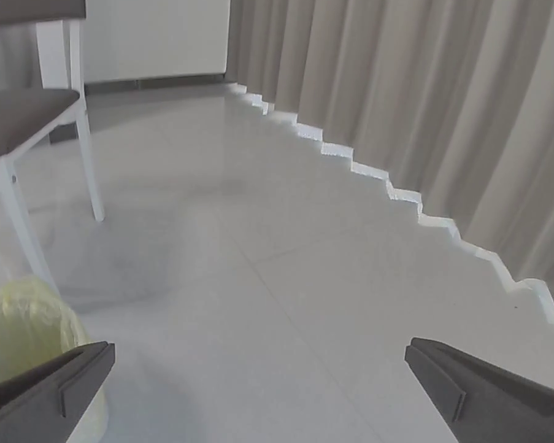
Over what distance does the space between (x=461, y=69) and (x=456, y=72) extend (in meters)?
0.037

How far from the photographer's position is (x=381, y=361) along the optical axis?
73.2 cm

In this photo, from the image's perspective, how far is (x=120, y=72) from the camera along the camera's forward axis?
6.219 feet

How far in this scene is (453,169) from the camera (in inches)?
40.76

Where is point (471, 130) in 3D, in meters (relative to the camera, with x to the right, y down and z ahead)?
(0.658, -0.291, 0.948)

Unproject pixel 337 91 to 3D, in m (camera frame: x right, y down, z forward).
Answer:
(0.278, -0.585, 1.355)

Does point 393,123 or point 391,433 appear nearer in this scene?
point 391,433

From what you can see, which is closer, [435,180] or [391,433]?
[391,433]

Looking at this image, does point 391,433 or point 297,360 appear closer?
point 391,433

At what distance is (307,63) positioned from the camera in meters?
1.399

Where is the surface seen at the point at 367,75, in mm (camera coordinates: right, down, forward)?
(396, -614, 1249)

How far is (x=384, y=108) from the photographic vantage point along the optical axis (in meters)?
1.205

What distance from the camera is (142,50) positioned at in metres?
1.907

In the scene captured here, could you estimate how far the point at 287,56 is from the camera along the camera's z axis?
1.533 m

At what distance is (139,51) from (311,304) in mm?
2021

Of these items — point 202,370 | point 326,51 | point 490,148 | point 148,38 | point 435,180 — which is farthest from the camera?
point 148,38

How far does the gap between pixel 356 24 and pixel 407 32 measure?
9.21 inches

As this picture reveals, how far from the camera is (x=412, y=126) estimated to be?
1.122 m

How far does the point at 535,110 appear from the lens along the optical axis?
754mm

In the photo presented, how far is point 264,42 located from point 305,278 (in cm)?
143.2

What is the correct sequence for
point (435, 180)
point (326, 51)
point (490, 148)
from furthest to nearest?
point (326, 51) → point (435, 180) → point (490, 148)

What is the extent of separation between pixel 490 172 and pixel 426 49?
1.600 ft

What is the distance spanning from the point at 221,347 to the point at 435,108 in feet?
3.467
